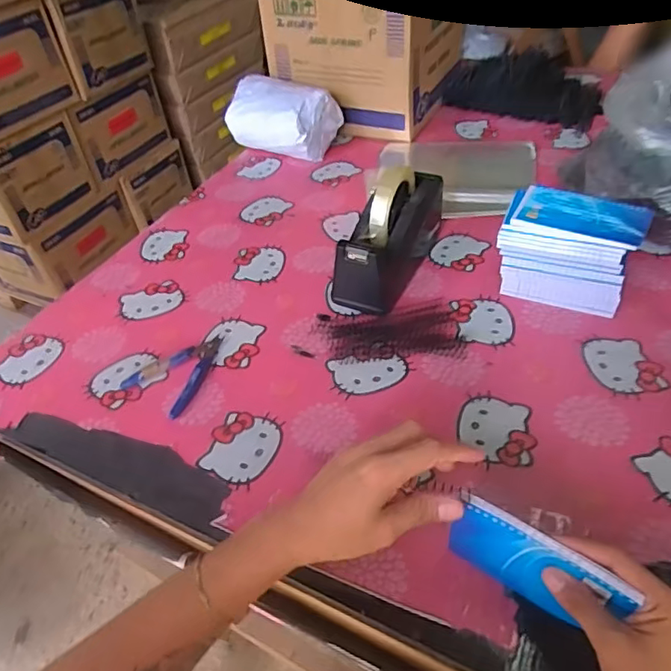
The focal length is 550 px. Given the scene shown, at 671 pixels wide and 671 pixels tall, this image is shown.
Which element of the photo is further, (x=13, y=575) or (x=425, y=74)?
(x=13, y=575)

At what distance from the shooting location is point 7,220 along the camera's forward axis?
5.862 feet

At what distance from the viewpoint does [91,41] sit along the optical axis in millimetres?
1899

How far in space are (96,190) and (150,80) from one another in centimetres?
51.2

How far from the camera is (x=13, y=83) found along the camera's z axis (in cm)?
169.1

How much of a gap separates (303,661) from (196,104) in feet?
7.359

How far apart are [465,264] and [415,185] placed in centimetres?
12.6

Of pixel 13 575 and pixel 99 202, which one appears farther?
pixel 99 202

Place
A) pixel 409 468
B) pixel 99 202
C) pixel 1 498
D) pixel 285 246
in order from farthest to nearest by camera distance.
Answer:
pixel 99 202, pixel 1 498, pixel 285 246, pixel 409 468

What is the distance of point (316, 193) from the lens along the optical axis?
0.927 m

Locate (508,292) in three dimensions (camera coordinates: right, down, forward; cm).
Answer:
(21.6, -5.4, 68.7)

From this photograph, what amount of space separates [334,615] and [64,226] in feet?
6.224

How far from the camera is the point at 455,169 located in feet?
3.308

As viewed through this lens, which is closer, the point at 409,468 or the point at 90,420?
the point at 409,468

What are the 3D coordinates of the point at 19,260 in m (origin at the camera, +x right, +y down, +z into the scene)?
(-1.125, -0.267, 1.960)

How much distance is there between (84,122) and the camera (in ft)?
6.460

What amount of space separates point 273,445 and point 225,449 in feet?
0.160

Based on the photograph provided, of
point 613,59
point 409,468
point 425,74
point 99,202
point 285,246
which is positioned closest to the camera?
point 409,468

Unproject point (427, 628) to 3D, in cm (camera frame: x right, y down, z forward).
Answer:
(7.1, 22.6, 42.5)

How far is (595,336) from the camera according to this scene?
2.072 feet

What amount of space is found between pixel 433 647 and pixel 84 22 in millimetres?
2151

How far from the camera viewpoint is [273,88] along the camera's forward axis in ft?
3.264

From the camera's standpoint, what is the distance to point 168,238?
0.859 metres
